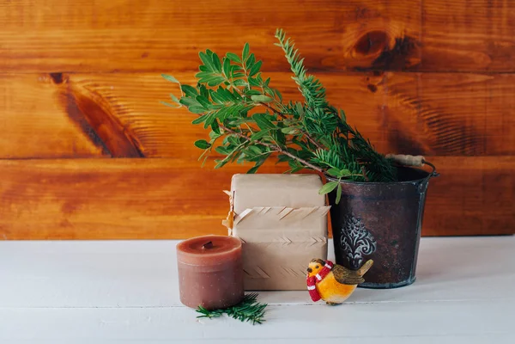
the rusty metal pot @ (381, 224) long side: 148 mm
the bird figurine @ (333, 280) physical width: 57 mm
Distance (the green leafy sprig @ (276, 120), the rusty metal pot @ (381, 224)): 168 mm
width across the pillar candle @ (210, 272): 65 mm
